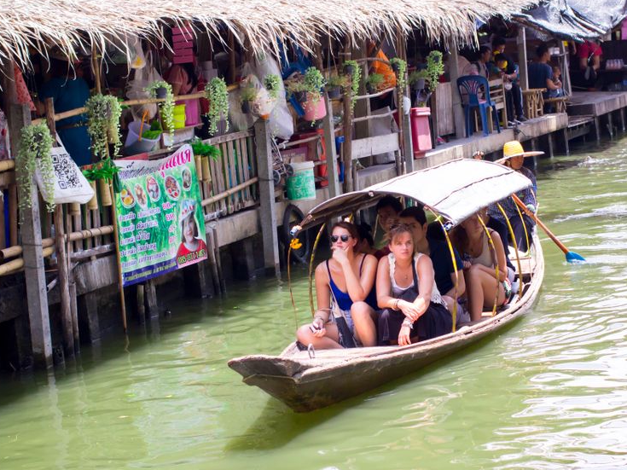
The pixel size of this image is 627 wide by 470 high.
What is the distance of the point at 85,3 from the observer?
32.0 feet

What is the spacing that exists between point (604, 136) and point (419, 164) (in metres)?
10.2

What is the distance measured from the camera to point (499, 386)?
817 cm

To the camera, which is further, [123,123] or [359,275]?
[123,123]

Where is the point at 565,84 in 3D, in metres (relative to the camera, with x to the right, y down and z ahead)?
(5.23, -3.12, 23.49)

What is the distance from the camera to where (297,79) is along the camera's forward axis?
13290mm

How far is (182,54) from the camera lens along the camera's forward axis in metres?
12.5

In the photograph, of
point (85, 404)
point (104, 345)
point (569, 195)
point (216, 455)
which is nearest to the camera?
point (216, 455)

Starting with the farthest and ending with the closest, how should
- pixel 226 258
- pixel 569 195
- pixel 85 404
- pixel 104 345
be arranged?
pixel 569 195
pixel 226 258
pixel 104 345
pixel 85 404

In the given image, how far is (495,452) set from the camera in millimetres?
6845

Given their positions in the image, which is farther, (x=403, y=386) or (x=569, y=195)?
(x=569, y=195)

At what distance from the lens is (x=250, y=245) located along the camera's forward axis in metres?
12.8

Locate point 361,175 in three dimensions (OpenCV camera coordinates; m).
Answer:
(0.63, -0.79, 15.07)

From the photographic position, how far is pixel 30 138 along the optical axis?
9173 mm

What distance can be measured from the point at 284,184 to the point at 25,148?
4.38m

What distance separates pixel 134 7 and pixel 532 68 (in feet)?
42.9

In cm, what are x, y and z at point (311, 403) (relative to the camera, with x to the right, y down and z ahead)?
(-1, 112, 758)

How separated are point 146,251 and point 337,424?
3.74 metres

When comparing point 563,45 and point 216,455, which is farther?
point 563,45

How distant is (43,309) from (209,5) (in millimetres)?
3349

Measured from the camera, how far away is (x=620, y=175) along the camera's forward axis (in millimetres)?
18883

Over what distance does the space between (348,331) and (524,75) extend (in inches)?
535

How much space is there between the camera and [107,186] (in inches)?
401
